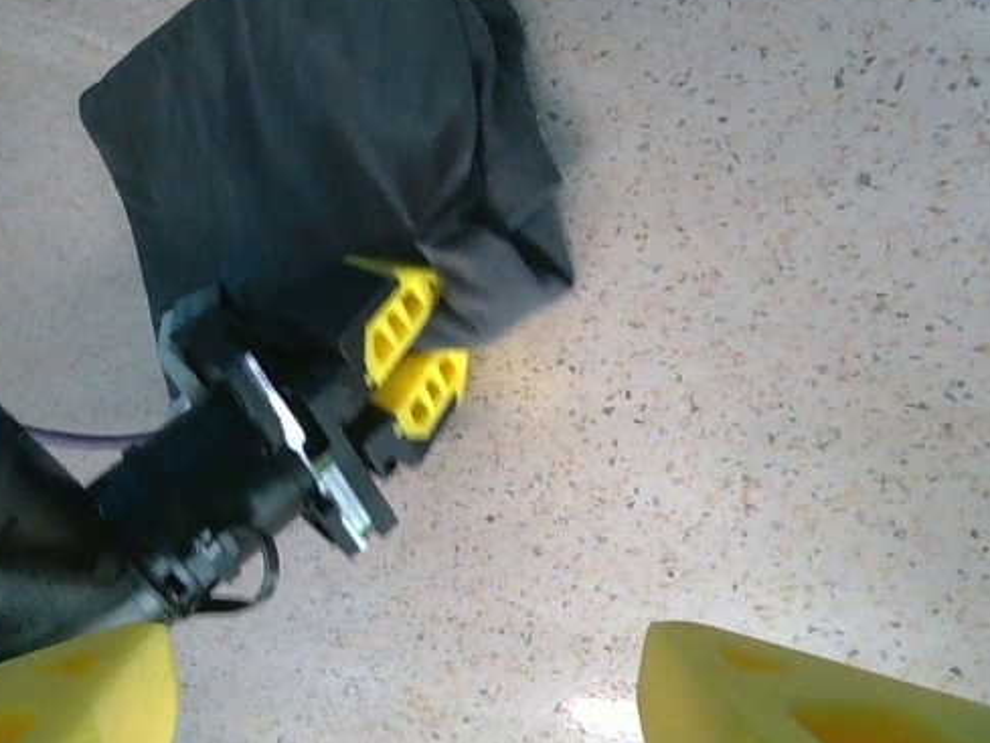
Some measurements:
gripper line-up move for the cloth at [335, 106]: 3 cm to the left, then 2 cm up
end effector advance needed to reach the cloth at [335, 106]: 30 cm
